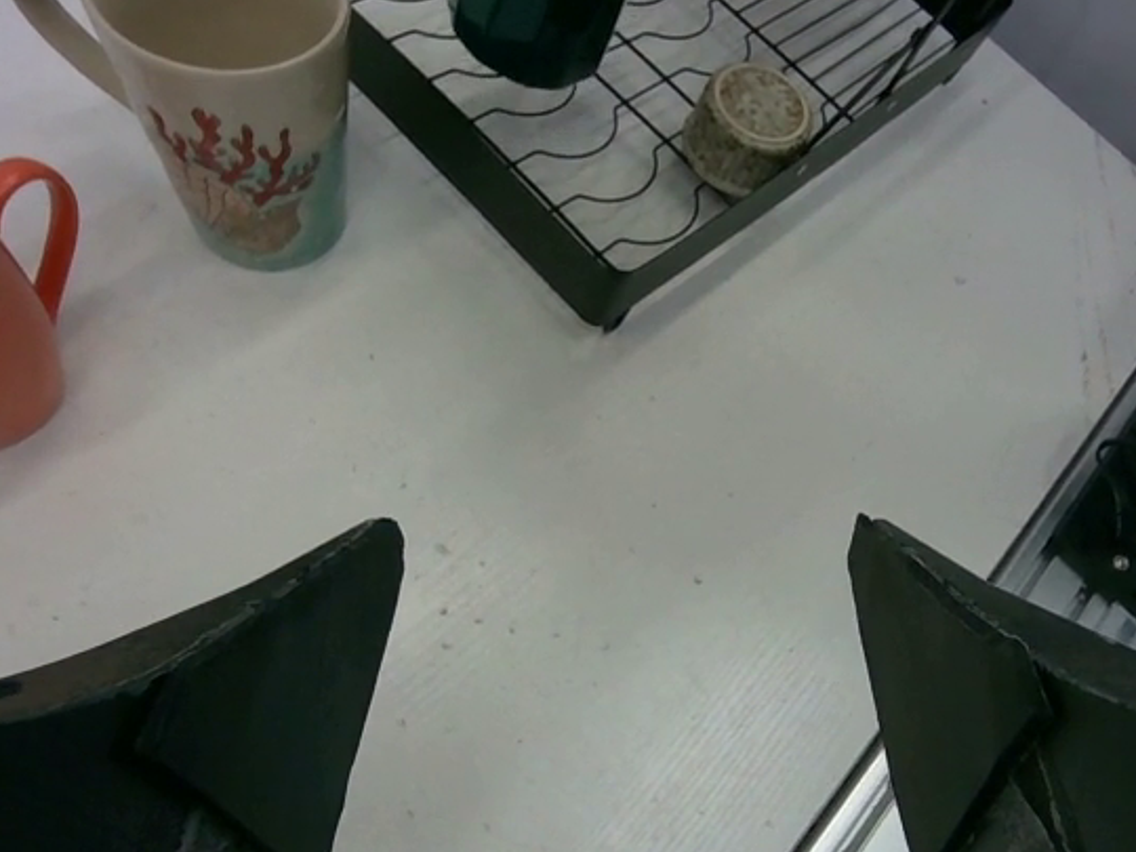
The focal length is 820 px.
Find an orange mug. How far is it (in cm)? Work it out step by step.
Pixel: (22, 381)
Edge pixels: (27, 160), (27, 436)
Apparent size = 436 − 160 = 276 px
Real size ≈ 11.5 cm
Depth = focal length × real size / apparent size = 820 × 11.5 / 276 = 34.2 cm
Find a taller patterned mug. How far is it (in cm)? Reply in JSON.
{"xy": [217, 24], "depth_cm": 35.1}
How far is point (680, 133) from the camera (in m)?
0.499
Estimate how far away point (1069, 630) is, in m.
0.094
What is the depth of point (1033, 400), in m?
0.516
